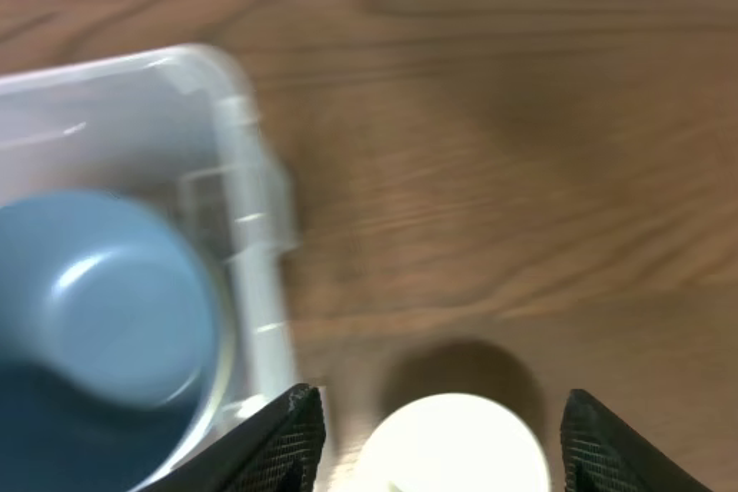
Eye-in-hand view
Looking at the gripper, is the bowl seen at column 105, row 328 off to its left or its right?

left

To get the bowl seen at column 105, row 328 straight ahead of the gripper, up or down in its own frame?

down

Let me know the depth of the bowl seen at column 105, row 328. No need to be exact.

30 cm

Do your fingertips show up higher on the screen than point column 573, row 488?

yes

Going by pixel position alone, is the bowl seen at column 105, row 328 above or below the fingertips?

above

